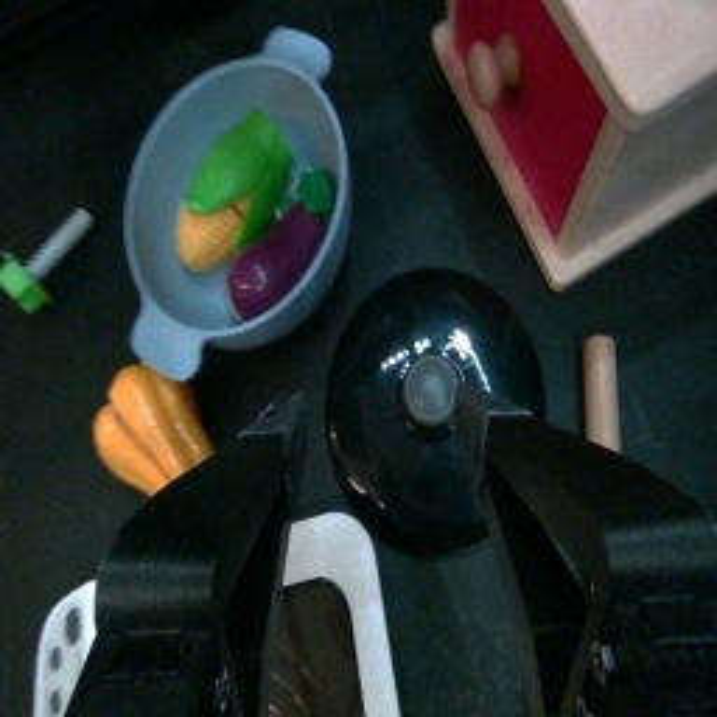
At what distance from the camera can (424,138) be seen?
27.4cm

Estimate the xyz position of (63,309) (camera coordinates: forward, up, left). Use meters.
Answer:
(0.285, 0.023, 0.195)

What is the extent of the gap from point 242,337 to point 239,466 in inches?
4.75

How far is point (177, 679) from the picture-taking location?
0.07 meters

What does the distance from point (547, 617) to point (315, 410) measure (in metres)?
0.16

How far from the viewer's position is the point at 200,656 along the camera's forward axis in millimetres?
68

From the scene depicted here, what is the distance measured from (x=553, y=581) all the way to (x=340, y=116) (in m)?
0.25

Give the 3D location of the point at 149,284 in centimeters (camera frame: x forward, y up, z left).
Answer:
(22.5, 2.8, 10.8)

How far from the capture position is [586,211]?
0.651ft

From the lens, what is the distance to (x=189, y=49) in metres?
0.32

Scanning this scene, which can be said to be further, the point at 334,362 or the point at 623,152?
the point at 334,362

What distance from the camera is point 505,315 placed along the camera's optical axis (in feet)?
0.78

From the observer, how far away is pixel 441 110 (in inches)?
10.90

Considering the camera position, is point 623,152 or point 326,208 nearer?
point 623,152

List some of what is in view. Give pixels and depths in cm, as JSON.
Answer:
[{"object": "knob", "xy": [424, 401], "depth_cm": 21.2}, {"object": "orange pepper", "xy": [158, 427], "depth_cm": 21.6}]

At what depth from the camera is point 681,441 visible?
216 mm

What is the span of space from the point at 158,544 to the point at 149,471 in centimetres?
16.3

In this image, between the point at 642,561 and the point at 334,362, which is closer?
the point at 642,561
